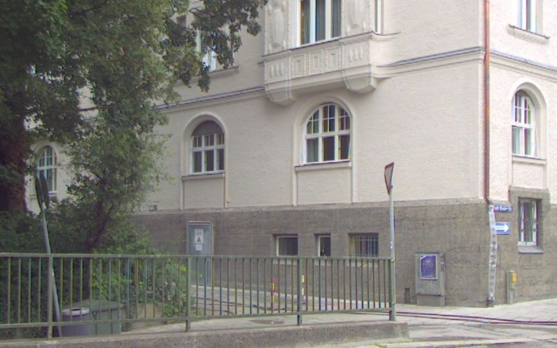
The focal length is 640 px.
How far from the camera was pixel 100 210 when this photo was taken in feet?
46.5

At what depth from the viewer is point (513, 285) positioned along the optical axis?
731 inches

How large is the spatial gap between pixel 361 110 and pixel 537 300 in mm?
7118

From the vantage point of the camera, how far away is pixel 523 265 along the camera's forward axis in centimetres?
1889

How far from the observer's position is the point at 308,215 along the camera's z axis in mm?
20558

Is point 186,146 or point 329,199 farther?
point 186,146

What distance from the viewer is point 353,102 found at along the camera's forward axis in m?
20.1

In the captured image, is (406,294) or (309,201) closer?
(406,294)

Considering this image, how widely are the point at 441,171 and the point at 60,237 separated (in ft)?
34.2

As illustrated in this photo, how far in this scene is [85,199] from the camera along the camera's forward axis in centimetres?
1373

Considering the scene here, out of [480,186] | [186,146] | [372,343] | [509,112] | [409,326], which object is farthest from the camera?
[186,146]

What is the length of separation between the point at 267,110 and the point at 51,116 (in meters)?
7.89

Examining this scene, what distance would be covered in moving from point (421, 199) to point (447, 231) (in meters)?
1.16

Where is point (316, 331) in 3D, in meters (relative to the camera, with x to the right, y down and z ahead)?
(0.55, 2.24, 9.43)

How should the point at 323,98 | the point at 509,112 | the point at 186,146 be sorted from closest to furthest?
the point at 509,112, the point at 323,98, the point at 186,146

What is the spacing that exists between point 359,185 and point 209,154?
20.3 feet

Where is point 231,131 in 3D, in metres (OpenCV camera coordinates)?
(-1.71, -1.40, 22.68)

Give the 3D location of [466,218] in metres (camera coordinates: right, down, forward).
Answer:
(5.01, 1.20, 17.86)

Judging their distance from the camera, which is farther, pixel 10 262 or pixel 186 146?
pixel 186 146

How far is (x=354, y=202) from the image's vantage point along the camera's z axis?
1969 cm

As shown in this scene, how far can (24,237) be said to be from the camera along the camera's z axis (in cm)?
1335

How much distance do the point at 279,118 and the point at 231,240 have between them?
433 centimetres

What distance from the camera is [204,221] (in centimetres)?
2282
